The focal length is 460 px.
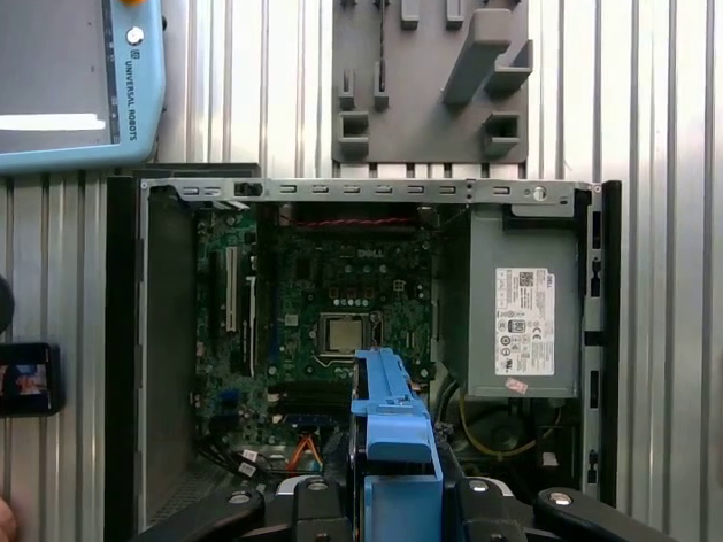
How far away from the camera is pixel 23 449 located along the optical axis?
0.491 m

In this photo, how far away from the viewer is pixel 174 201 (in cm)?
39.4

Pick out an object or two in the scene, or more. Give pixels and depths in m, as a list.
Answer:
- grey power supply [522,317]: 0.327 m
- motherboard [339,306]: 0.469 m
- phone [22,379]: 0.477 m
- teach pendant [62,75]: 0.461 m

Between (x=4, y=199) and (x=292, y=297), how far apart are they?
1.108ft

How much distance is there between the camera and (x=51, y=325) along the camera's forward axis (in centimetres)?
49.0

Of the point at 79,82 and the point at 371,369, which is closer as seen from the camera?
the point at 371,369

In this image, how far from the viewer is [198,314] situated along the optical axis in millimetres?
471

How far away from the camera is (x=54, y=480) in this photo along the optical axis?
0.490 m

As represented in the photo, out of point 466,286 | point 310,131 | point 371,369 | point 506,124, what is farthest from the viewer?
point 310,131

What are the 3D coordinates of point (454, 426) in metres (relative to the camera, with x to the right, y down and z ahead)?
(0.097, 0.162, 0.472)

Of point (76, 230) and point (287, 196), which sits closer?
point (287, 196)

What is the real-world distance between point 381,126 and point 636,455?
1.453 feet

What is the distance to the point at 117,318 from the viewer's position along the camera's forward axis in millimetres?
316

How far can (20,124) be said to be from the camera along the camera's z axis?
1.525ft

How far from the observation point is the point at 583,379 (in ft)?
1.046

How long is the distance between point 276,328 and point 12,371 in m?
0.289

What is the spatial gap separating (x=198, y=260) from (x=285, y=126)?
0.553 feet

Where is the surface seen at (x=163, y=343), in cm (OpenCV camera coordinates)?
(-16.0, 5.9, 36.6)
